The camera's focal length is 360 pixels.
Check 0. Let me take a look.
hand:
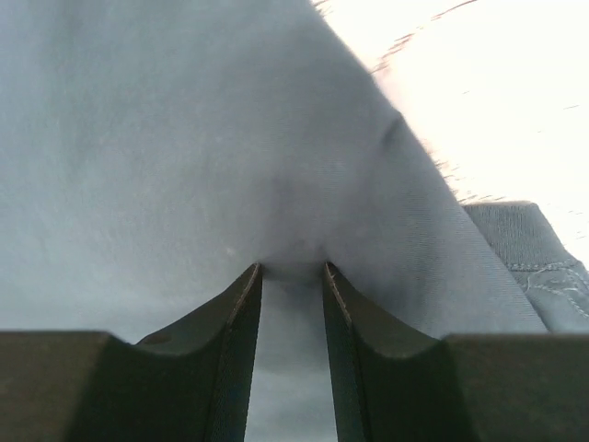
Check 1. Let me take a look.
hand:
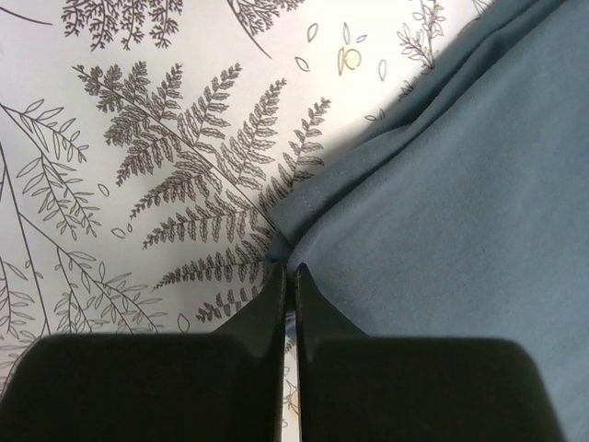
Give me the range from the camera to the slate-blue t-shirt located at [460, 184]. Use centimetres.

~15.1 cm

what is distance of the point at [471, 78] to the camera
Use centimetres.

~14.6 cm

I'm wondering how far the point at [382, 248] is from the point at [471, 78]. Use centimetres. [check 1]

~7.8 cm

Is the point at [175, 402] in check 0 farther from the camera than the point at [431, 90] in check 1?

no

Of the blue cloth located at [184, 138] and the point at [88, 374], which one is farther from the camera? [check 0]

the blue cloth located at [184, 138]

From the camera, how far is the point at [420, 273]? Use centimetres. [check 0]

~14.7 cm

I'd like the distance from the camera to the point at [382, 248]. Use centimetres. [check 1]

~15.3 cm

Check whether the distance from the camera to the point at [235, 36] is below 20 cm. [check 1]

yes

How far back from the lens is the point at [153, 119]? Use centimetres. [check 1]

~12.9 cm

